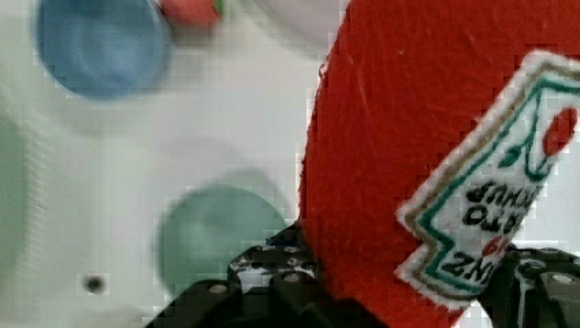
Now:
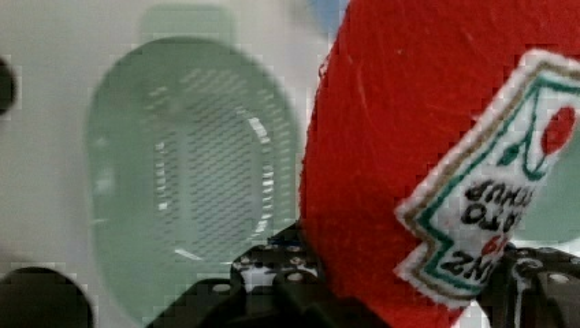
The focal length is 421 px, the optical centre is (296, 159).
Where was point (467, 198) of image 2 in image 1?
moved
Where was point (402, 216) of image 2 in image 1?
moved
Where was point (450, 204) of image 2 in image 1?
moved
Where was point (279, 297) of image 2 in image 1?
on the gripper
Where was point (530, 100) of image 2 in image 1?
moved
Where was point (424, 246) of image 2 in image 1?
moved
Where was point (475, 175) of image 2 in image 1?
moved
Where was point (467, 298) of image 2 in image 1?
on the gripper
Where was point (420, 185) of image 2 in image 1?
moved
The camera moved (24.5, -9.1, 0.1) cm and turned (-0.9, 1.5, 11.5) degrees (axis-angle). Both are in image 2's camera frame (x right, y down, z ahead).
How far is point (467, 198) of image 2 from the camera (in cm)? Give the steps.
In image 1: it moved, so can't triangulate
Depth ≈ 10.2 cm
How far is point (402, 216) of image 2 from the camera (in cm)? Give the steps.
In image 1: it moved, so can't triangulate
Depth ≈ 10.8 cm
